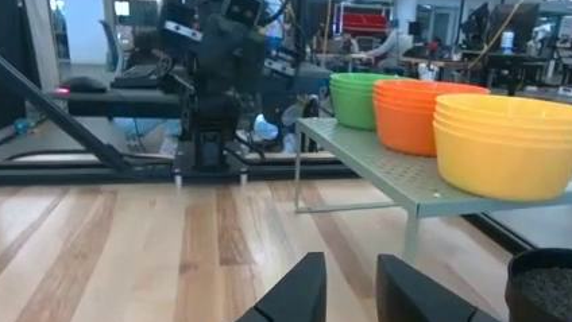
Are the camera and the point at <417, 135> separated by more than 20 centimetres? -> yes
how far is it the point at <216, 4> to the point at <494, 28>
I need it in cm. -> The distance is about 400.4 centimetres.
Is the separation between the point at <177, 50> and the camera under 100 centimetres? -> yes
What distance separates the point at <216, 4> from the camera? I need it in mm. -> 629 millimetres.
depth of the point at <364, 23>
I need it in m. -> Maybe 3.877 metres.
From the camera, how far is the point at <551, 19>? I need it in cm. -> Estimated at 405.3 centimetres.
